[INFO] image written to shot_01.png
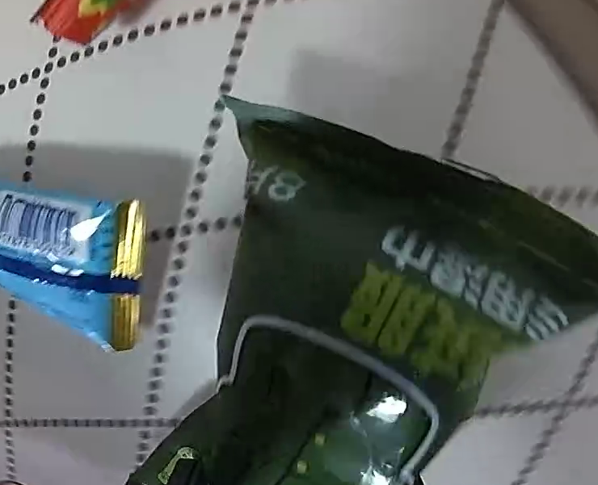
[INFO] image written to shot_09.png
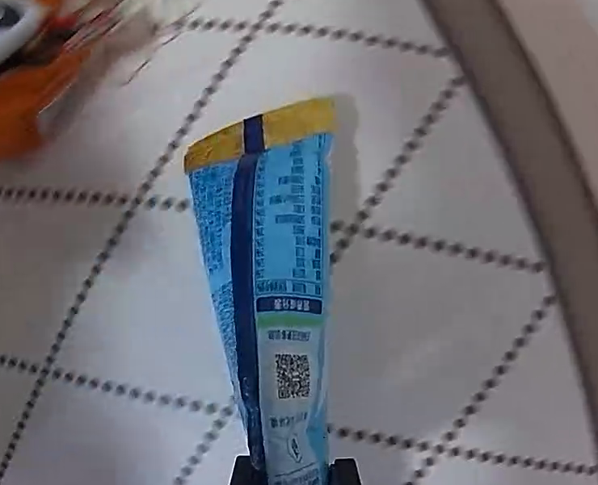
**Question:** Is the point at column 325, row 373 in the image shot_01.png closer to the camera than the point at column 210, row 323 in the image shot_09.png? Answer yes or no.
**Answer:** yes

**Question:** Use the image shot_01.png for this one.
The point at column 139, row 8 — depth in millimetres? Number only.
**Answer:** 121

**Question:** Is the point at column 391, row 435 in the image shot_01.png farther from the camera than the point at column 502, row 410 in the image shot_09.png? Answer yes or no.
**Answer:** no

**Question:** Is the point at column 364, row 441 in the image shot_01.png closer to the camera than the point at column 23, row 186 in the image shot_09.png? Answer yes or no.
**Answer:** yes

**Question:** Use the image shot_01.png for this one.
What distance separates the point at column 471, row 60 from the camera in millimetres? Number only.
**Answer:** 109

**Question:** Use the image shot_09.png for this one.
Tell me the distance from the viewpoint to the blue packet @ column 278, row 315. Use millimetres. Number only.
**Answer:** 106

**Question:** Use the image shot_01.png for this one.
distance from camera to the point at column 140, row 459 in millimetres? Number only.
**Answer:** 145

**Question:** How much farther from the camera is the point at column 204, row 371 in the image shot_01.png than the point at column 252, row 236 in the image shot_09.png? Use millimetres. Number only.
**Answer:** 26

